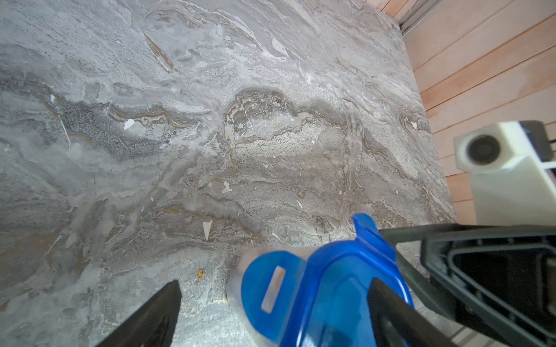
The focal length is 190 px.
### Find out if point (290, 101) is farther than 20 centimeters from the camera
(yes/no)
Yes

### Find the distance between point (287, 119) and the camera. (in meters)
0.294 meters

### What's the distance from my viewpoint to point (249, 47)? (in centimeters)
29.5 centimeters

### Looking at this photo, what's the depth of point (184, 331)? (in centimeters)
18.2 centimeters

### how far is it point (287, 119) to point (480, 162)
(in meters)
0.212 meters

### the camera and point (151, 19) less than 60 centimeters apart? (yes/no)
Yes

